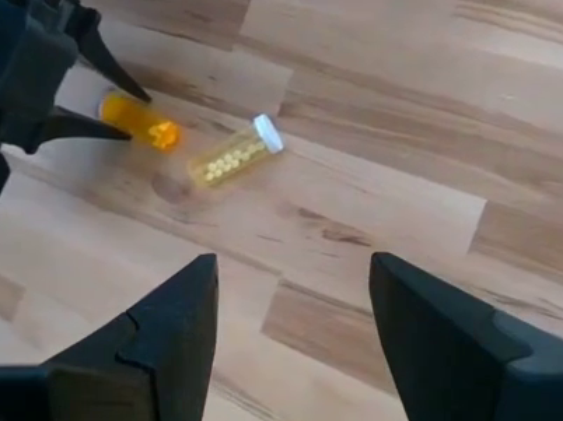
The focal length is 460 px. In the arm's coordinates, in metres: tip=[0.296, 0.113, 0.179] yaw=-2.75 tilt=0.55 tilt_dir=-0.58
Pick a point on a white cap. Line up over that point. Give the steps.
White cap: pixel (263, 122)
Going straight down, the gripper lands at: (373, 248)
Error right in the picture: about -0.064 m
Error up in the picture: about 0.080 m
Picture right, in the arm's axes = (cos(yaw), sin(yaw)) = (cos(-2.75), sin(-2.75)) = (-0.924, -0.382)
Picture up, in the arm's axes = (-sin(yaw), cos(yaw)) = (0.382, -0.924)
Move = error right * picture right + error up * picture up = -0.064 * (-0.924, -0.382) + 0.080 * (0.382, -0.924) = (0.090, -0.049) m
Goal = tip + move = (0.296, 0.113) + (0.090, -0.049) = (0.386, 0.064) m
Length of the move = sqrt(0.090^2 + (-0.049)^2) = 0.102 m
Lined up to begin with (within 0.02 m)? 0.102 >= 0.02, so no
